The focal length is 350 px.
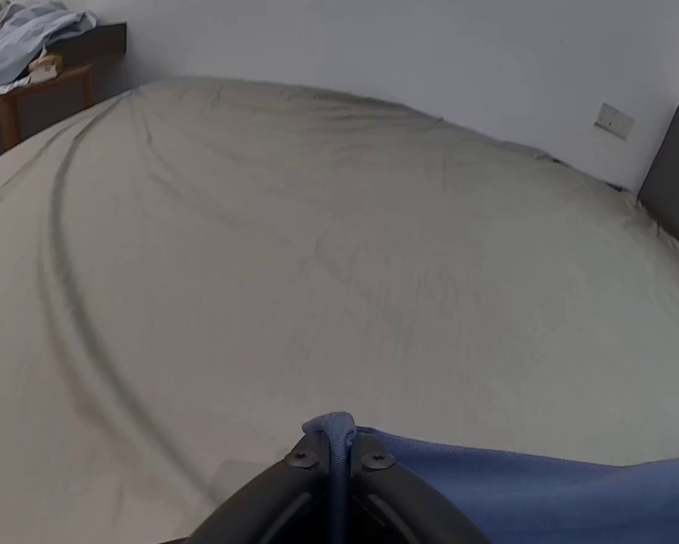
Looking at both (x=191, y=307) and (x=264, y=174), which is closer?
(x=191, y=307)

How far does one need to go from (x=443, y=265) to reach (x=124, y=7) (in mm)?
1616

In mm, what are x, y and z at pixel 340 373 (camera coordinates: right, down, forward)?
(1, 86, 289)

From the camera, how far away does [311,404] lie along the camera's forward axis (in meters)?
0.261

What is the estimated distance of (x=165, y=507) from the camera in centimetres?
17.5

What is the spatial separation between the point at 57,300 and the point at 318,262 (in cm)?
29.1

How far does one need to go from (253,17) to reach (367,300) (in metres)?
1.212

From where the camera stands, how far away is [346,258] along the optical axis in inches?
16.43

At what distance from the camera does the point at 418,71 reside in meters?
1.081

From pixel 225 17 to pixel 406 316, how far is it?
1300mm

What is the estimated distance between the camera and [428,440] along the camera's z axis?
0.826 feet

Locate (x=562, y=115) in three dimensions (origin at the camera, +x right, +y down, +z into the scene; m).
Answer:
(0.834, -0.594, 1.056)

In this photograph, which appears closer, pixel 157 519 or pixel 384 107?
pixel 157 519

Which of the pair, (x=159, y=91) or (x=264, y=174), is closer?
(x=264, y=174)

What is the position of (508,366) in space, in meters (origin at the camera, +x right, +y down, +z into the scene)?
(0.175, 0.098, 0.326)

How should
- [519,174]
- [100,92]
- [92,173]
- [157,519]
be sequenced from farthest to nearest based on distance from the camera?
1. [100,92]
2. [519,174]
3. [92,173]
4. [157,519]

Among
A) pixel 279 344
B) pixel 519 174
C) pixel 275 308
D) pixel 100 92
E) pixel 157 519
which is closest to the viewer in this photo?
pixel 157 519

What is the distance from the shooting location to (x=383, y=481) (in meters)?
0.075

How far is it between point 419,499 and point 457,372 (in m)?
0.264

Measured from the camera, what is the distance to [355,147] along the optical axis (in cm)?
73.8

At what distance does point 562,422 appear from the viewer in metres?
0.278

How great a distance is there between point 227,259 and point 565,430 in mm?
398

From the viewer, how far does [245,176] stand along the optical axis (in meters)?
0.542
